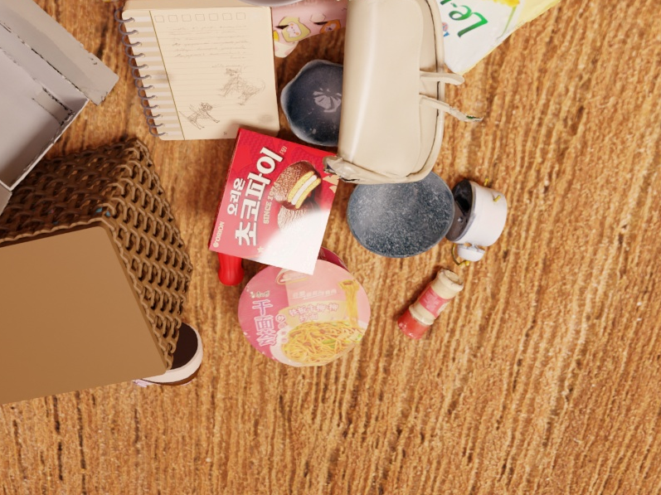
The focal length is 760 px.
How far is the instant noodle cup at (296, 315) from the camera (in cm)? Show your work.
Opposite edges: (237, 308), (370, 308)
Physical size ≈ 18.4 cm
Size in pixels = 370 - 237 = 133 px
Distance from the camera = focal length · physical size / size in pixels = 760 · 18.4 / 133 = 105.1 cm
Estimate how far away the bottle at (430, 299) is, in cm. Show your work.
Opposite edges: (455, 273), (404, 334)
Physical size ≈ 11.2 cm
Size in pixels = √((455 - 404)² + (334 - 273)²) = 80 px
Distance from the camera = focal length · physical size / size in pixels = 760 · 11.2 / 80 = 106.4 cm
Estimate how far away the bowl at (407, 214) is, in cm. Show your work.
Opposite edges: (347, 214), (454, 214)
Physical size ≈ 14.0 cm
Size in pixels = 454 - 347 = 107 px
Distance from the camera = focal length · physical size / size in pixels = 760 · 14.0 / 107 = 99.4 cm
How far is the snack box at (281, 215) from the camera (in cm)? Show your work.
Opposite edges: (273, 136), (235, 284)
Physical size ≈ 19.0 cm
Size in pixels = √((273 - 235)² + (284 - 136)²) = 153 px
Distance from the camera = focal length · physical size / size in pixels = 760 · 19.0 / 153 = 94.4 cm
